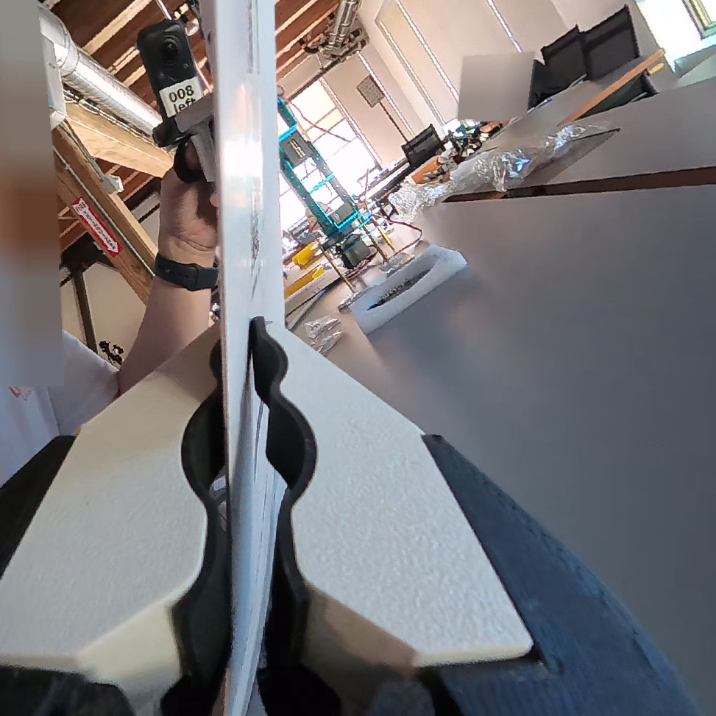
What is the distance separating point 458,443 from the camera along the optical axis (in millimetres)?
300

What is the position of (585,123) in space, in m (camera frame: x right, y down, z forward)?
(0.265, -0.287, 0.799)

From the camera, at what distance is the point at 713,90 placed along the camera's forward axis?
23.19 inches

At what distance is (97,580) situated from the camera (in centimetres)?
6.7

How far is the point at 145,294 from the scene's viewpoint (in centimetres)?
415.1

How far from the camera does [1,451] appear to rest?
420mm

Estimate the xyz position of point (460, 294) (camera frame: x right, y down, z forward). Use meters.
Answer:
(0.077, -0.051, 0.515)

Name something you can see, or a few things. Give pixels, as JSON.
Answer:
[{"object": "white foam block", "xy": [413, 285]}]

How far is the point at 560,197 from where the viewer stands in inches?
23.40

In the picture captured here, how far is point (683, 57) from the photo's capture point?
4.839 m

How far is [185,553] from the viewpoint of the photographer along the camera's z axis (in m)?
0.072

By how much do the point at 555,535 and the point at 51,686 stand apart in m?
0.183
